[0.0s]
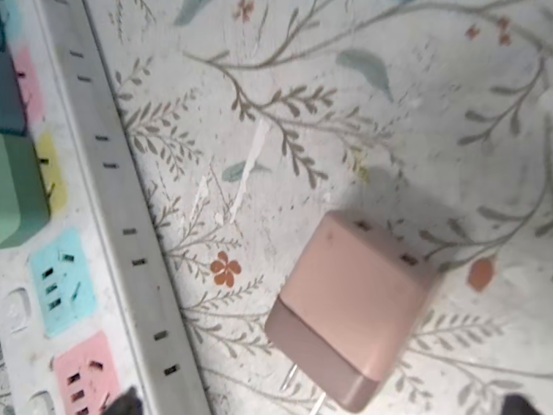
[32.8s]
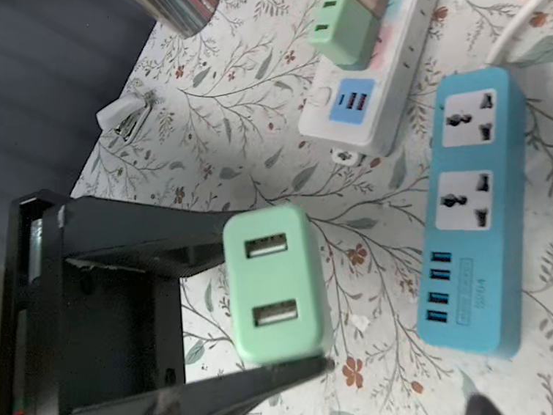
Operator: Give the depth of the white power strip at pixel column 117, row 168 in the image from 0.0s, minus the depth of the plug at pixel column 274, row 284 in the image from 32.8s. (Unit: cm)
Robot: 8cm
